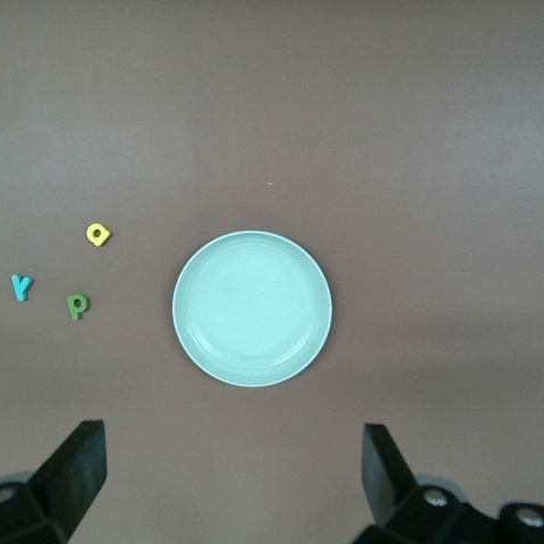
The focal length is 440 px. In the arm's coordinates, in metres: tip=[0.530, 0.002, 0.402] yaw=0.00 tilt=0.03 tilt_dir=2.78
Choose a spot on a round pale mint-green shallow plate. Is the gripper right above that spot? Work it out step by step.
Round pale mint-green shallow plate: pixel (253, 299)
Spot straight below the gripper: (264, 287)
Offset right in the picture ≈ -0.015 m
Offset up in the picture ≈ -0.015 m
Picture right, in the arm's axes = (cos(yaw), sin(yaw)) = (cos(0.00), sin(0.00)) = (1.000, 0.000)
Picture up, in the arm's axes = (-sin(yaw), cos(yaw)) = (0.000, 1.000)
Move = offset right · picture right + offset up · picture up = -0.015 · (1.000, 0.000) + (-0.015) · (0.000, 1.000) = (-0.015, -0.015) m
Target = tip + move = (0.530, 0.002) + (-0.015, -0.015) = (0.515, -0.013) m
Distance to move = √((-0.015)² + (-0.015)²) = 0.021 m
Lined up (within 0.02 m)? 0.021 ≥ 0.02, so no
